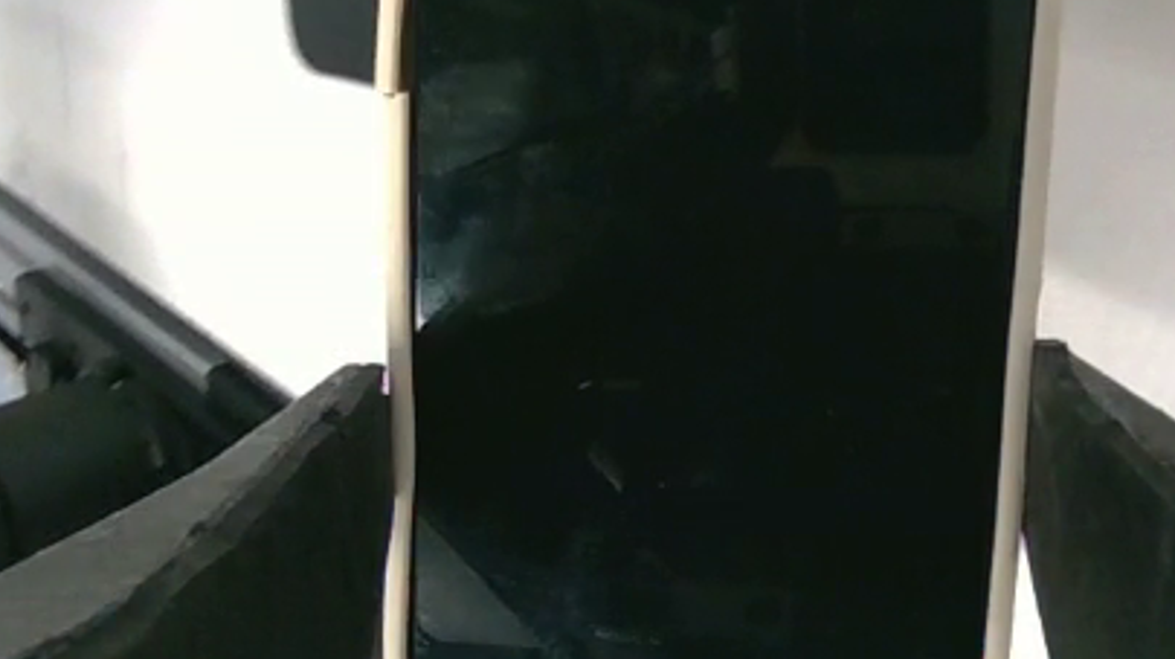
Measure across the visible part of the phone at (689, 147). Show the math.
Actual size ≈ 7.2 cm
Edges: (395, 133), (1047, 166)
Size in pixels = √((1047 - 395)² + (166 - 133)²) = 653 px
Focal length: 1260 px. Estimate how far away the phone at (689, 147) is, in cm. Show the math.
Distance = focal length × actual size / size in pixels = 1260 × 7.2 / 653 = 13.9 cm
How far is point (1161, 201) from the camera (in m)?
0.201
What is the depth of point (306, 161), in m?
0.359
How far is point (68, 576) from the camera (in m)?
0.082
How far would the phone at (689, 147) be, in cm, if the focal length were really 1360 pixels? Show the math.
Distance = focal length × actual size / size in pixels = 1360 × 7.2 / 653 = 15.0 cm
